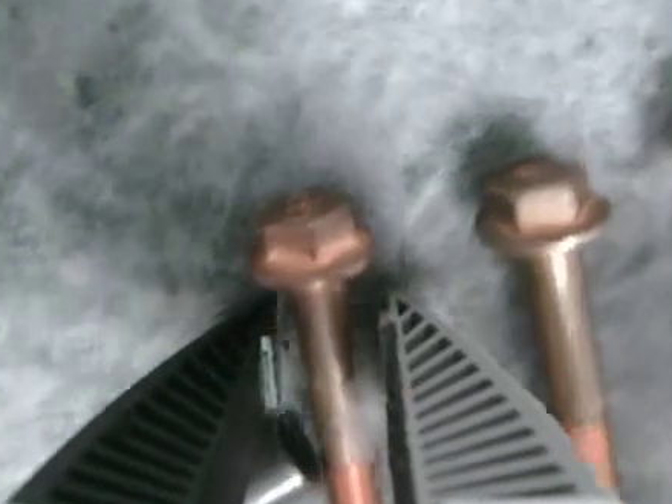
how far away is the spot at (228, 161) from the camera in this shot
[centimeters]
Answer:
~11.1 cm
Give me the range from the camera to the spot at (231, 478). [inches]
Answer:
~4.1 in
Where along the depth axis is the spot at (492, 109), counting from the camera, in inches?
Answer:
~4.5 in
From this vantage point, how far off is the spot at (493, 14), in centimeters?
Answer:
~11.0 cm
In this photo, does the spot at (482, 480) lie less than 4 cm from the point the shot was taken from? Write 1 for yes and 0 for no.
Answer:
0
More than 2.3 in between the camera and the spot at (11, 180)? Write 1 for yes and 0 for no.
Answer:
1
